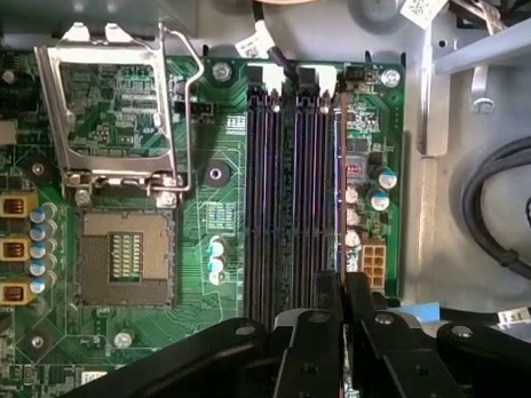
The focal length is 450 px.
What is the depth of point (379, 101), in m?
0.197
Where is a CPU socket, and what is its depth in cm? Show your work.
Pixel: (125, 256)
Endpoints: (77, 257), (174, 257)
Size in the image = 174 - 77 = 97 px
Actual size: about 4.1 cm
Distance = focal length * actual size / size in the image = 450 * 4.1 / 97 = 19.0 cm
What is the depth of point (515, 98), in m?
0.213
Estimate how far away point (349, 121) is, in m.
0.193
